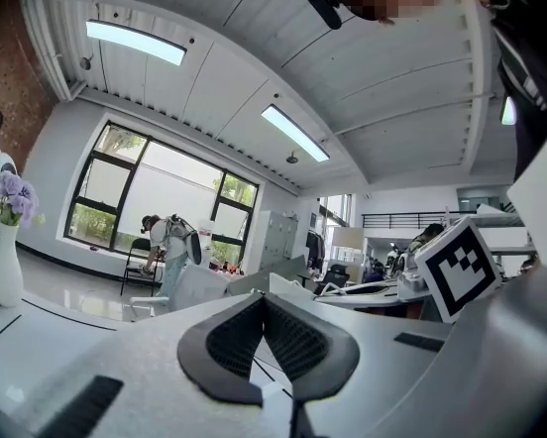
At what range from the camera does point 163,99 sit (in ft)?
5.159

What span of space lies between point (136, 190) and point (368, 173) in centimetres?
444.0

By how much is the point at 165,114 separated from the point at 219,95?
1.191 m

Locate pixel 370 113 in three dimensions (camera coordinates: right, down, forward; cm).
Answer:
(123.8, -131.5, 148.9)

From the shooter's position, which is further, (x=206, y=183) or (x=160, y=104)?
(x=206, y=183)

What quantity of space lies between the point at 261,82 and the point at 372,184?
2.740m

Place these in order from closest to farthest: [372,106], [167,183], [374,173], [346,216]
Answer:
[372,106] < [167,183] < [374,173] < [346,216]

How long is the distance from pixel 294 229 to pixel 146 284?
3178 millimetres

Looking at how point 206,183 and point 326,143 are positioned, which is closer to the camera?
point 326,143

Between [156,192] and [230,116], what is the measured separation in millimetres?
1867

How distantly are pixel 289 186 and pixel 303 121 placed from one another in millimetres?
2128

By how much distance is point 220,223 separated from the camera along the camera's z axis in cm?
310.3

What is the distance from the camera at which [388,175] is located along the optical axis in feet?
8.388

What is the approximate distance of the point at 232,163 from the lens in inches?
115.68

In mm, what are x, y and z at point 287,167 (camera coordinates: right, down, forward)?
(332, -1151, 3277)

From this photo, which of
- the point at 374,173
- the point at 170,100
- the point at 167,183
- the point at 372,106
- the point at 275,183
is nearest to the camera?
the point at 372,106

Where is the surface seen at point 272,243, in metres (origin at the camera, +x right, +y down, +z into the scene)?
(-0.028, 0.502, 3.065)

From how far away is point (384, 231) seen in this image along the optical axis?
6924 millimetres

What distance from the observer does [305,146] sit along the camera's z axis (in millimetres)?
1915

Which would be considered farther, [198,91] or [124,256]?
[124,256]

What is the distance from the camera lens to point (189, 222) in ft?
8.735

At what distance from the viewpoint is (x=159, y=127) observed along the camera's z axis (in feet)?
6.406

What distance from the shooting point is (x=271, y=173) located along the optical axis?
351.6 centimetres
